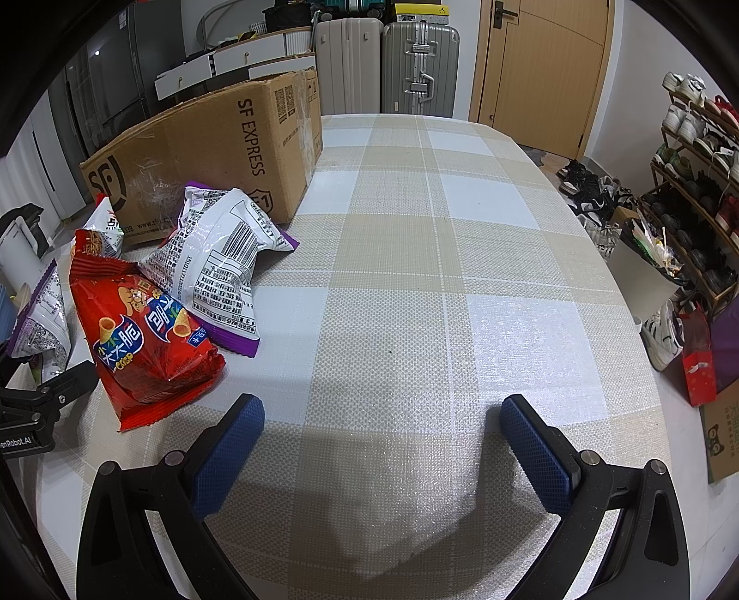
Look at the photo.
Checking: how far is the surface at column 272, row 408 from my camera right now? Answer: about 12.4 centimetres
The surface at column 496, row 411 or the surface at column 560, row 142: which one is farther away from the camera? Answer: the surface at column 560, row 142
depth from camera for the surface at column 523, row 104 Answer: about 137.6 centimetres
